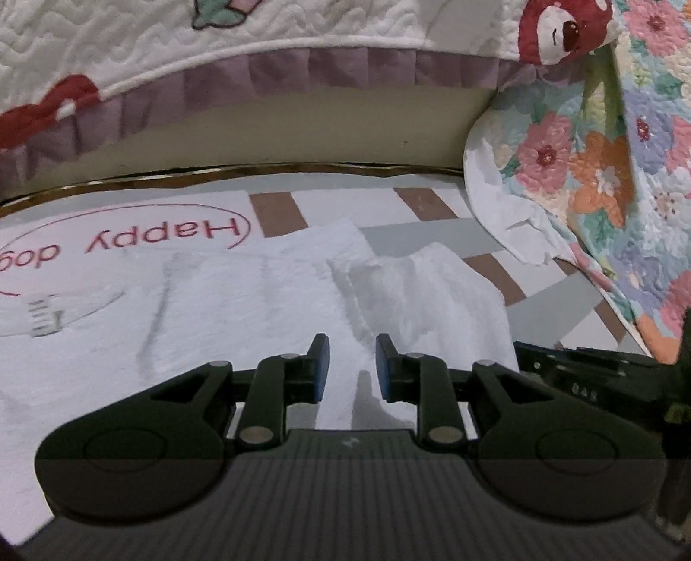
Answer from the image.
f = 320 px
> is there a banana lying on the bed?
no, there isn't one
> Tell me the distance from the viewpoint to the white garment @ (259, 302). I need it in cm.
22.5
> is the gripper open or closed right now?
the gripper is open, with a gap between its two black fingers.
> what depth is the spot at (356, 375) at
I need it in cm.
20.7
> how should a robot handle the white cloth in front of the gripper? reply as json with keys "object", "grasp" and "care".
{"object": "white cloth", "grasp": "pinch a raised fold or an edge between the fingers", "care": "lift slowly and avoid grabbing the sheet underneath"}
> At what distance from the camera does the floral quilt @ (613, 173) appear? I need it in cm.
43.0
